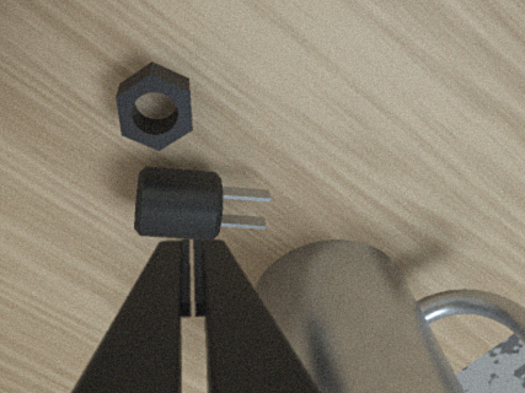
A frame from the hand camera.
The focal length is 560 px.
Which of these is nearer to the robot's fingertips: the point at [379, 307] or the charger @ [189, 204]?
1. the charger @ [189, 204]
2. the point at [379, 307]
1.
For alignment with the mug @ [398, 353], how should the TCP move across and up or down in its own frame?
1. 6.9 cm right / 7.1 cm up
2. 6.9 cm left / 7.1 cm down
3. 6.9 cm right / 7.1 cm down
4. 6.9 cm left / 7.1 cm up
3.
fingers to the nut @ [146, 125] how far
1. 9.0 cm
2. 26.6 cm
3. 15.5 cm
1.
